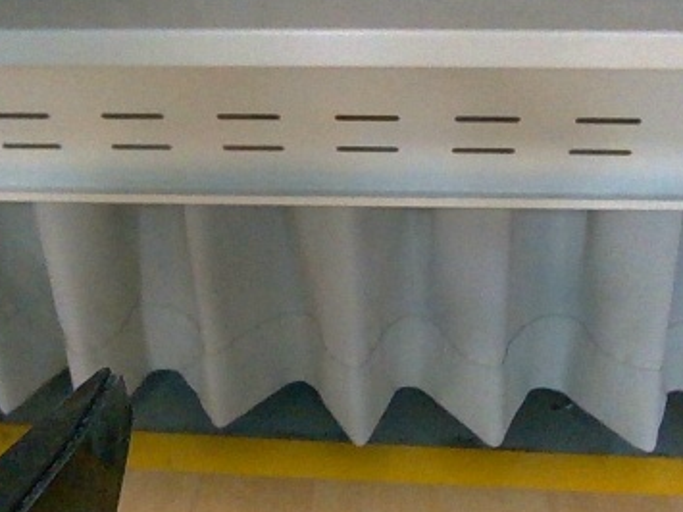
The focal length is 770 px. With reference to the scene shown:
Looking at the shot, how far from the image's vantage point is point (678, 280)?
0.756 metres

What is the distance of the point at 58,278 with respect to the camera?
2.425 ft

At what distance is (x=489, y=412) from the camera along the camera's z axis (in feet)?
2.558

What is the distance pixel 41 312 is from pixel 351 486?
38.5 centimetres

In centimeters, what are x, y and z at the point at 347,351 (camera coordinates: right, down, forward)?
(0.6, 9.6, 78.6)

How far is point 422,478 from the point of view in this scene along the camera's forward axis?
0.770m

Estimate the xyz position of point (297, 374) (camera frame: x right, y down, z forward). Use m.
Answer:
(-0.048, 0.126, 0.833)

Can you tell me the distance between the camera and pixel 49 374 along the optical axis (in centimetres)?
82.8

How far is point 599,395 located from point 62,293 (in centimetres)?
54.7

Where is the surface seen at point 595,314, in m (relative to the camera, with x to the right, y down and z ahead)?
(0.254, 0.058, 0.770)

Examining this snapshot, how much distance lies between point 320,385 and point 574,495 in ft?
0.896

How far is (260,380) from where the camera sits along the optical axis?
81.6 cm

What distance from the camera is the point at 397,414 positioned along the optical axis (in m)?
0.812

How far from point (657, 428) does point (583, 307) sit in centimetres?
13.5

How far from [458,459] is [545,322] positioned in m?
0.171

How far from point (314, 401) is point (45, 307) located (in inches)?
12.32

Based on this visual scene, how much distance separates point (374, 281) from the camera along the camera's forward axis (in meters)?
0.748

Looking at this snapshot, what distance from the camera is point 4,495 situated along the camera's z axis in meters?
0.076
